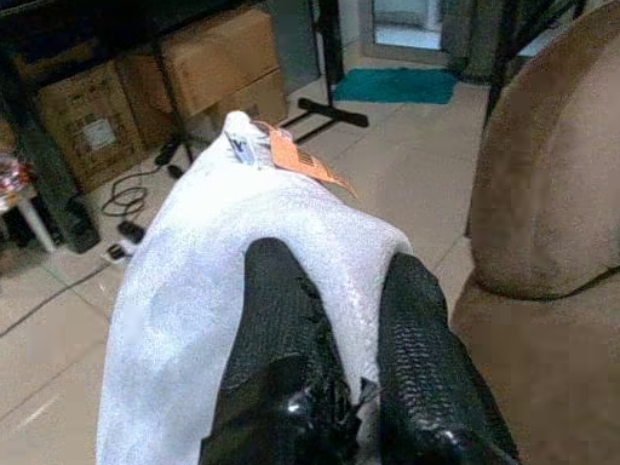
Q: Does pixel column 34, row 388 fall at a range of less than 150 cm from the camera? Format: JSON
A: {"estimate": true}
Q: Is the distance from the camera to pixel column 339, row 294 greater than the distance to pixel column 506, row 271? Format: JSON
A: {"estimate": false}
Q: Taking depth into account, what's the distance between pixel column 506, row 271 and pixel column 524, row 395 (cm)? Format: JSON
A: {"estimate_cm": 14.0}
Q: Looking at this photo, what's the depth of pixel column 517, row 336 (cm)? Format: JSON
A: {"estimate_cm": 60.4}
